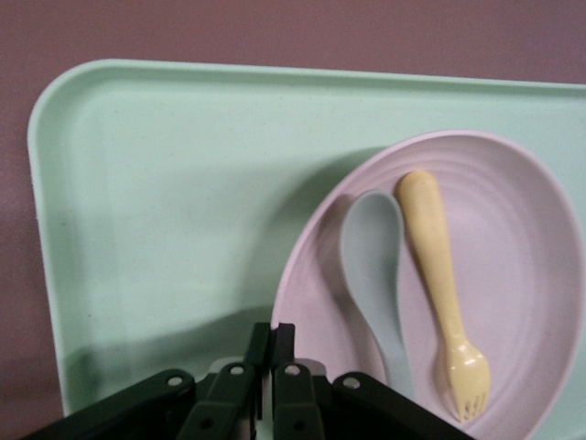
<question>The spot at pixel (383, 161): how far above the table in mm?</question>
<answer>~22 mm</answer>
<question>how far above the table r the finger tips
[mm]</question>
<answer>~18 mm</answer>
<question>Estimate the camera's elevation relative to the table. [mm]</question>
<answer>~172 mm</answer>
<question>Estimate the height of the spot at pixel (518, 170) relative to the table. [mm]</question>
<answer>~31 mm</answer>
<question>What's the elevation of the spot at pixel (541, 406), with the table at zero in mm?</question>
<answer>~31 mm</answer>
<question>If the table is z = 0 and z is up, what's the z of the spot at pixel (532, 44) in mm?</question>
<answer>~0 mm</answer>
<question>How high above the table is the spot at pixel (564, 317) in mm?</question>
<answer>~30 mm</answer>
